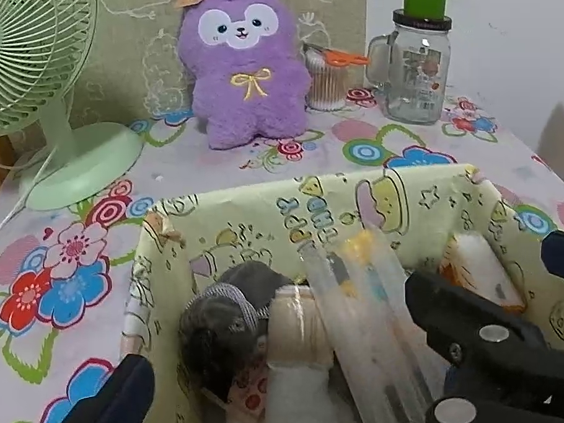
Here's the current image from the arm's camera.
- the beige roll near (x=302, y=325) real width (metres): 0.026
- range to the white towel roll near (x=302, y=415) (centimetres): 15.9
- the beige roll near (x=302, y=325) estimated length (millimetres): 38
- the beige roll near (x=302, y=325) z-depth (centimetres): 17.3
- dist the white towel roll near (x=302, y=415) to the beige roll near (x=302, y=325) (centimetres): 4.1
